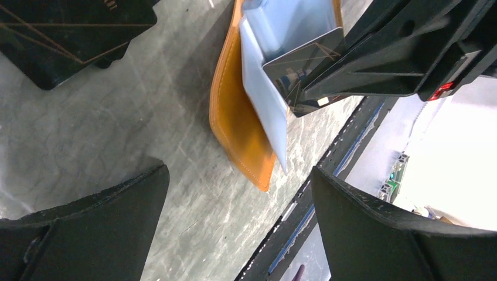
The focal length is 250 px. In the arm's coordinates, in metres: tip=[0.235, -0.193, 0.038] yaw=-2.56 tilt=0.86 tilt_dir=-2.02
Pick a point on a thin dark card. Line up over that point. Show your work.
Thin dark card: at (292, 69)
Spot straight below the gripper: (203, 150)
Gap right in the picture ≈ 0.063 m
Gap up in the picture ≈ 0.048 m
Picture right, in the arm's axes = (cos(yaw), sin(yaw)) = (cos(-2.56), sin(-2.56)) = (-0.836, -0.549)
Picture up, in the arm's axes = (-sin(yaw), cos(yaw)) = (0.549, -0.836)
Move = gap right · picture right + gap up · picture up = 0.063 · (-0.836, -0.549) + 0.048 · (0.549, -0.836) = (-0.026, -0.075) m
Goal = tip + move = (0.235, -0.193) + (-0.026, -0.075) = (0.209, -0.268) m
Distance to move = √((-0.026)² + (-0.075)²) = 0.079 m
Lined up already (within 0.02 m)? 0.079 ≥ 0.02, so no
